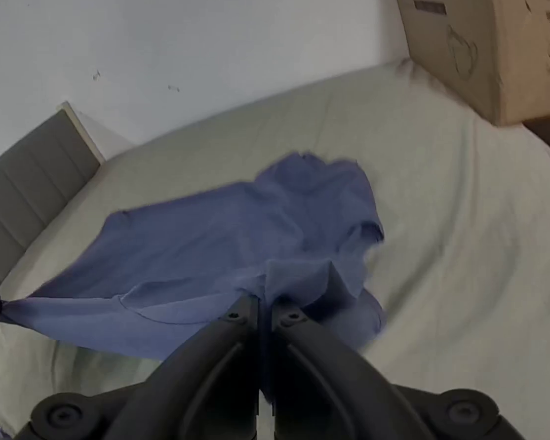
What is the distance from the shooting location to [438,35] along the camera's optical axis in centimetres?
52.4

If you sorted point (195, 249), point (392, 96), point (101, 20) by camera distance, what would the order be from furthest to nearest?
point (101, 20)
point (392, 96)
point (195, 249)

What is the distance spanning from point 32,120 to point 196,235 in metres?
1.54

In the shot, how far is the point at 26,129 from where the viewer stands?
3.894ft

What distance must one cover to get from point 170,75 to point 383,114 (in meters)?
0.85

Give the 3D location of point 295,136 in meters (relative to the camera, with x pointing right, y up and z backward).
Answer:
(0.052, 0.199, -0.651)

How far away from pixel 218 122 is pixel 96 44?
27.14 inches

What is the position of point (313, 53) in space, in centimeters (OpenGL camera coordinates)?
(14.8, 59.7, -88.8)

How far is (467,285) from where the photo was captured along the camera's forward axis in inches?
10.21

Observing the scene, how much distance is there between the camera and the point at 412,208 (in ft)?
1.20

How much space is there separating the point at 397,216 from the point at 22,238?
4.025ft

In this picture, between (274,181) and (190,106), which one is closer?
(274,181)

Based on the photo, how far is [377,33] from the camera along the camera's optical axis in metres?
0.81

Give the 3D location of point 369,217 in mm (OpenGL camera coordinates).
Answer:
(123, 1, -355)

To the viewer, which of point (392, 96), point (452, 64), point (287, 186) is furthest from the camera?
point (392, 96)

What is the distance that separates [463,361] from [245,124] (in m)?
0.81

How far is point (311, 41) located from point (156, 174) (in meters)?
0.71

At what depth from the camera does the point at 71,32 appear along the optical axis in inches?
32.58

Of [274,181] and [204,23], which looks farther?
[204,23]

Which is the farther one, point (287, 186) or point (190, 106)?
point (190, 106)

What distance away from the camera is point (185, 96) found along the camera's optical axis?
1.04 m

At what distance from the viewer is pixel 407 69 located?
29.52 inches

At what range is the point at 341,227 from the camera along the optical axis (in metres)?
0.37
